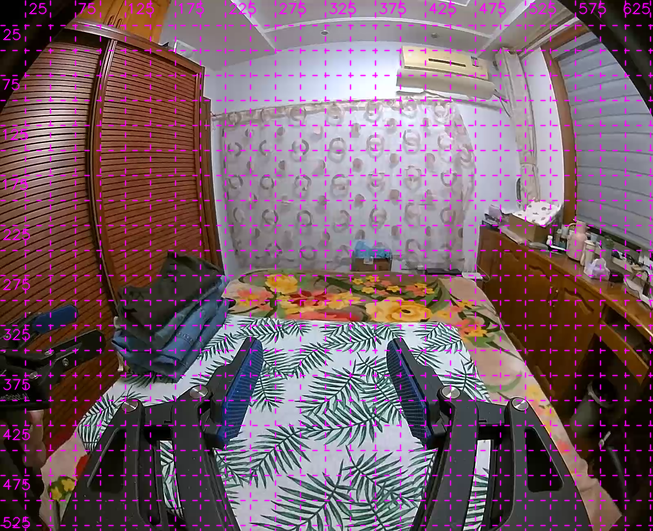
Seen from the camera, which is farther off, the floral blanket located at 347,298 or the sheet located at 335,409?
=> The floral blanket.
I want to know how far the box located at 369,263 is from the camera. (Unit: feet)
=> About 6.4 ft.
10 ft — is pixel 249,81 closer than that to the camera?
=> Yes.
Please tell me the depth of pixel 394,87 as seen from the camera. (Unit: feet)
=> About 5.3 ft.
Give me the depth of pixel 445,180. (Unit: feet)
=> About 6.0 ft.
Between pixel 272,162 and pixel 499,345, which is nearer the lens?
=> Pixel 499,345.
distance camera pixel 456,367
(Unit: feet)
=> About 1.3 ft.
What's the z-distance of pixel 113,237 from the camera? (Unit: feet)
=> About 2.3 ft.
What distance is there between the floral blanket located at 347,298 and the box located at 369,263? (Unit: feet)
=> About 2.5 ft.
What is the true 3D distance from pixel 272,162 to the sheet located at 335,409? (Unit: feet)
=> About 7.0 ft.
